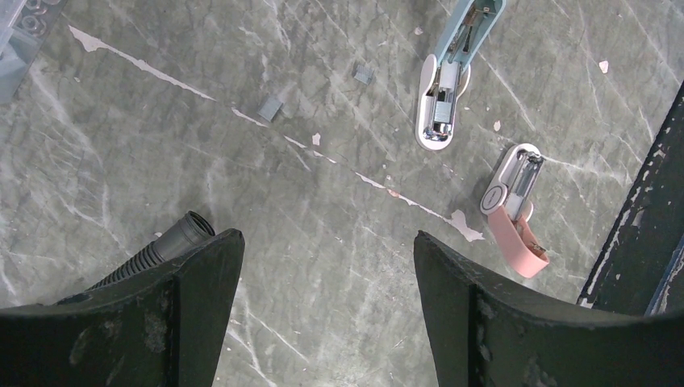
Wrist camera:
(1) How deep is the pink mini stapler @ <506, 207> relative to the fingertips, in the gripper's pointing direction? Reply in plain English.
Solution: Counting only the direction the gripper points, the pink mini stapler @ <506, 207> is ahead of the jaw tips by 7.4cm.
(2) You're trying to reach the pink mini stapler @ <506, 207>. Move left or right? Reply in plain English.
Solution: To bring the tool in line with the pink mini stapler @ <506, 207>, nudge it right.
